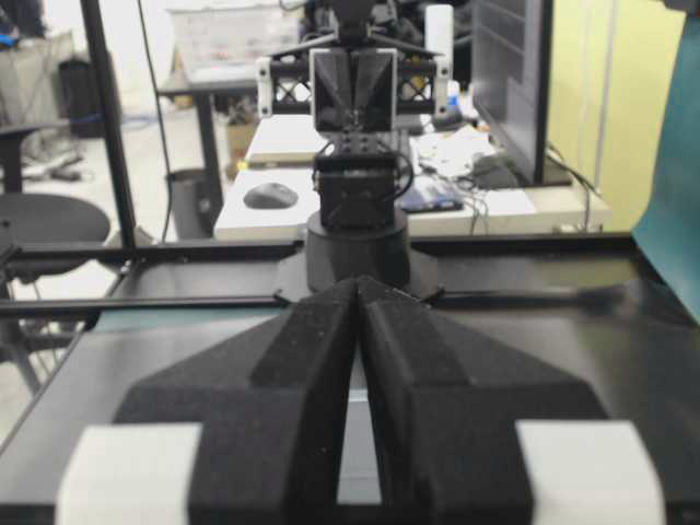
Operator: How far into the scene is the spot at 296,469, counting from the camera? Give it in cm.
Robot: Roughly 8 cm
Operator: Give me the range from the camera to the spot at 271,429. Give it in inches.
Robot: Roughly 3 in
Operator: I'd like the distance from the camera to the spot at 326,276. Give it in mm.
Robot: Roughly 740 mm
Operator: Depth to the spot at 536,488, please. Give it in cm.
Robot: Roughly 7 cm
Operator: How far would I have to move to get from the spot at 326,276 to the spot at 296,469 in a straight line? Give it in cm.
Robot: Roughly 66 cm
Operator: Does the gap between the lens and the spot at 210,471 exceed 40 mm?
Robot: Yes
